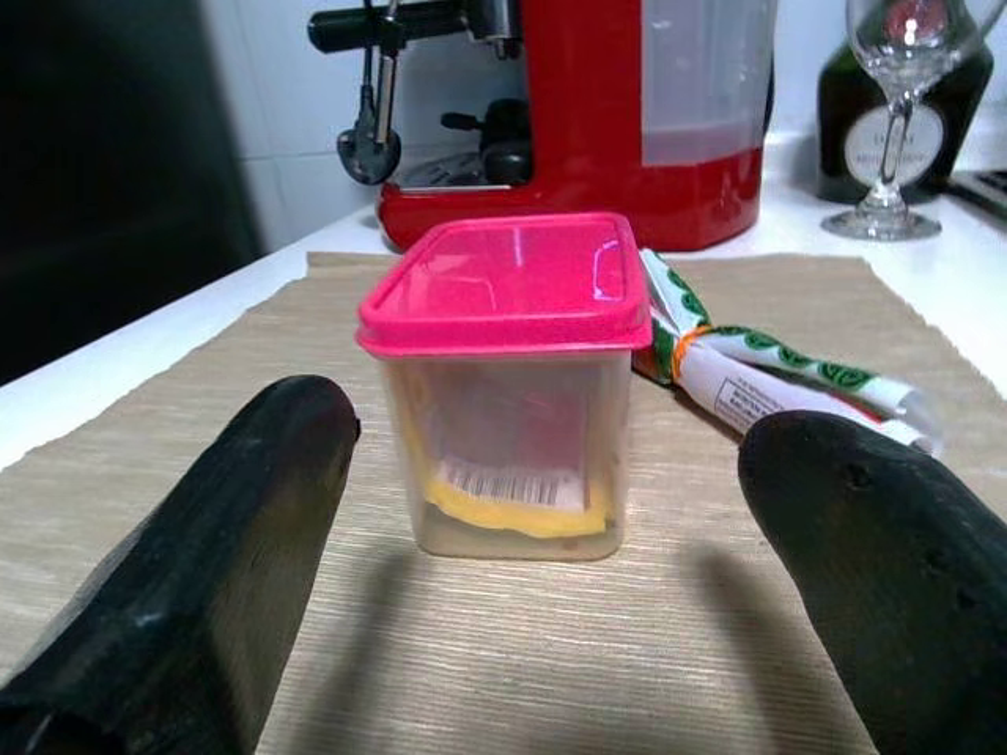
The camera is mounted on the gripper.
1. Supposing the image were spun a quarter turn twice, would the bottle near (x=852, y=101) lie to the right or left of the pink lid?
left
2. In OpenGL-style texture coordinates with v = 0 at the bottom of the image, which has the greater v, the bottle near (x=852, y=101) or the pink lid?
the bottle
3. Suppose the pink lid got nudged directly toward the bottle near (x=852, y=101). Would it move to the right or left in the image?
right
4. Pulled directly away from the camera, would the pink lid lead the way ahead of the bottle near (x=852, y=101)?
no
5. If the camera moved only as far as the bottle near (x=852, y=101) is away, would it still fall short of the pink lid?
no
